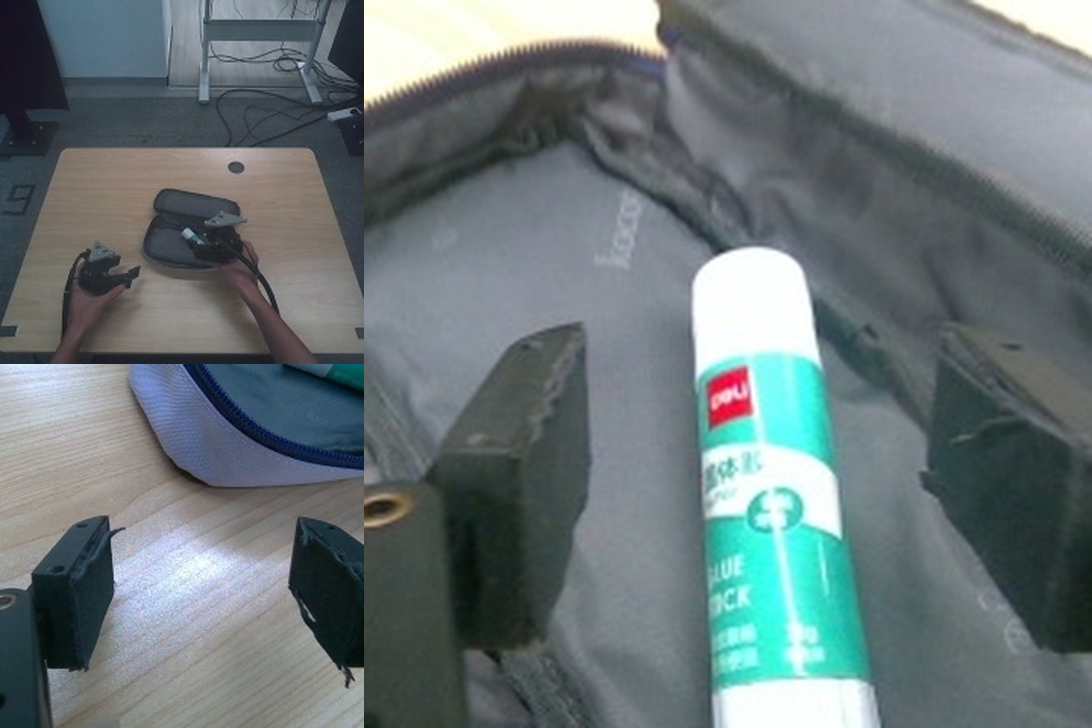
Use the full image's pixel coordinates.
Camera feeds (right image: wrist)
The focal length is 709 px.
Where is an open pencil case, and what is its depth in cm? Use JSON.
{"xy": [505, 258], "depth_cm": 18.0}
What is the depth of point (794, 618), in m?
0.106
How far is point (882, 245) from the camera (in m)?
0.158
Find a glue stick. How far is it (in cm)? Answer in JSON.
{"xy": [768, 486], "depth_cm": 11.8}
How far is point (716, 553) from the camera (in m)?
0.118
